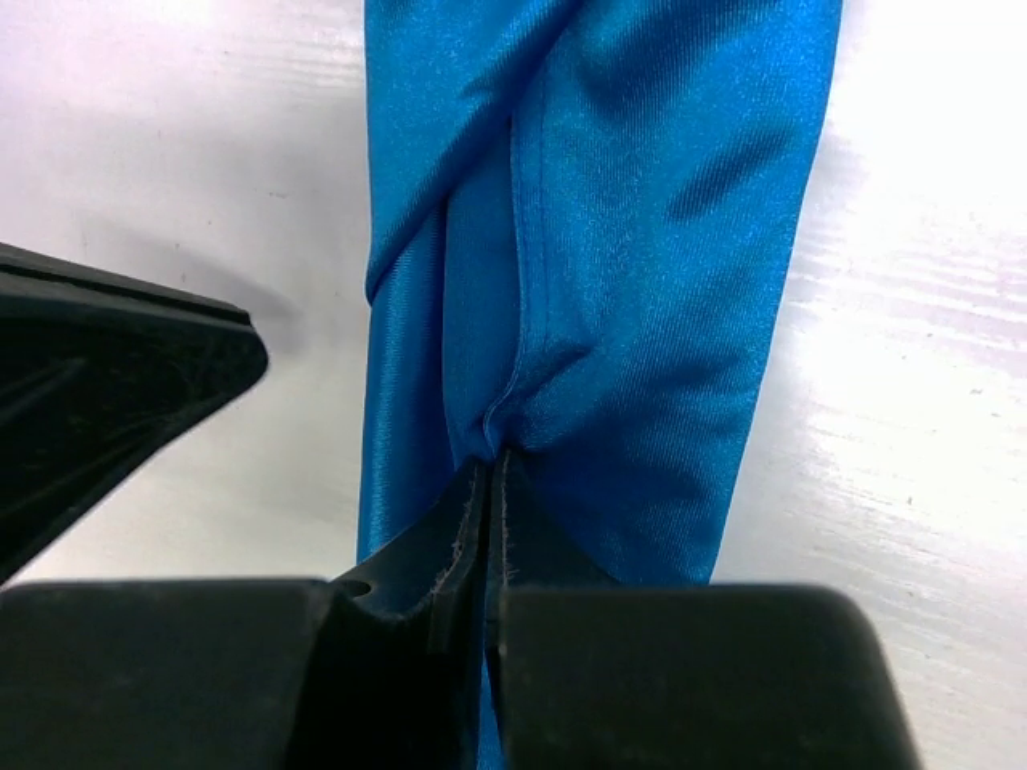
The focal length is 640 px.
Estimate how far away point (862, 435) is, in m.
0.130
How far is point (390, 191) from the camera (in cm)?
13.3
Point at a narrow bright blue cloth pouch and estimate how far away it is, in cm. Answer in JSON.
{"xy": [589, 167], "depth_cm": 12.3}
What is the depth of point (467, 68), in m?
0.121
